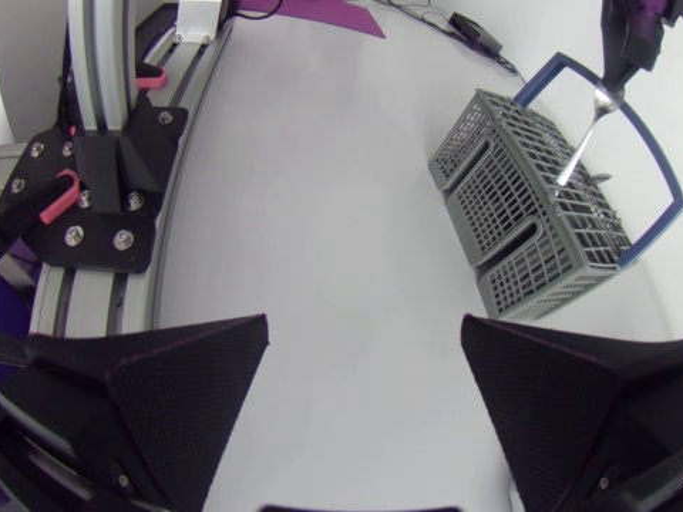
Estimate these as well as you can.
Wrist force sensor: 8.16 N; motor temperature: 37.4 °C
What is the depth value of the basket near (x=538, y=214)? [millimeters]
Depth: 234 millimeters.
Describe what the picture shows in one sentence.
On a white table, a gripper holds a shiny metal utensil over a grey plastic cutlery basket with a blue handle, with another gripper's dark jaws in the foreground and a metal rail on the left.
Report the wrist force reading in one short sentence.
The wrist force reading is 8.16 N.
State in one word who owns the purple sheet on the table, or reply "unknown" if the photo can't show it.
Unknown
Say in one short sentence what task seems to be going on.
A robot seems to be putting a piece of cutlery into, or taking it out of, a cutlery basket.
